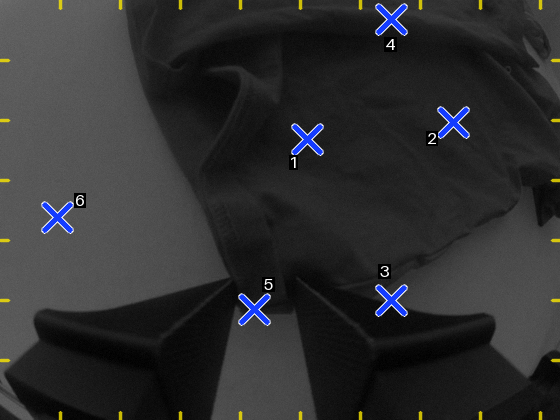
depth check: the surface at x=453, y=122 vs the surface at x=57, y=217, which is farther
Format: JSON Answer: {"answer": "surface at x=453, y=122"}
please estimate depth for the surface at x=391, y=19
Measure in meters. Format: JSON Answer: {"answer_m": 0.153}
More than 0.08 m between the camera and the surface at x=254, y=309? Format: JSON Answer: {"answer": true}
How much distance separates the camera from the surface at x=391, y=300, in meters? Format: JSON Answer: {"answer_m": 0.150}
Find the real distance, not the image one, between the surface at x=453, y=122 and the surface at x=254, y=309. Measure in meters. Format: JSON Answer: {"answer_m": 0.196}
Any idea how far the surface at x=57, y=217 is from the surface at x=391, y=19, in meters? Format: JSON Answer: {"answer_m": 0.266}
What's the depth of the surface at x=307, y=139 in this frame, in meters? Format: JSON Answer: {"answer_m": 0.145}
